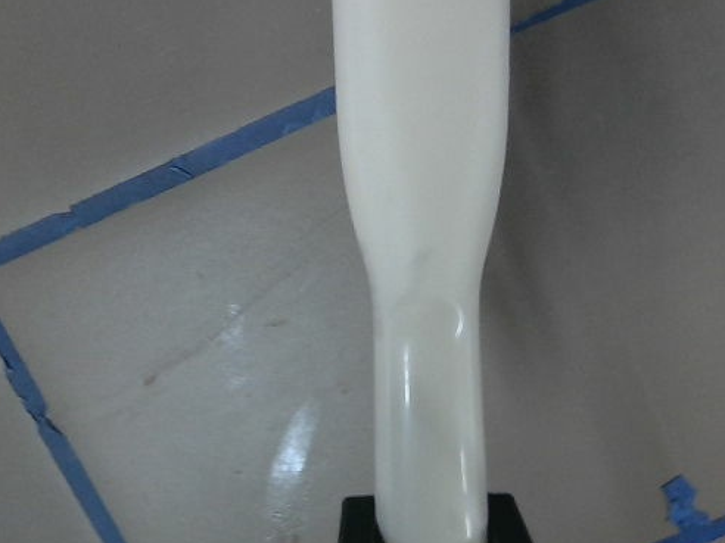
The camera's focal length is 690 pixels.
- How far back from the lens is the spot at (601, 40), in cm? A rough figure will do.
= 27
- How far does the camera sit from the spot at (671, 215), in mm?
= 288
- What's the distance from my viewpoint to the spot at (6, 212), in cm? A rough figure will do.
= 29
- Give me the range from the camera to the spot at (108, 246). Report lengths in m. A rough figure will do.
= 0.29
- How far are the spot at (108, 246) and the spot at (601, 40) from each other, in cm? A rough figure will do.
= 22
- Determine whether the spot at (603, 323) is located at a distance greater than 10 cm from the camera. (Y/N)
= Y
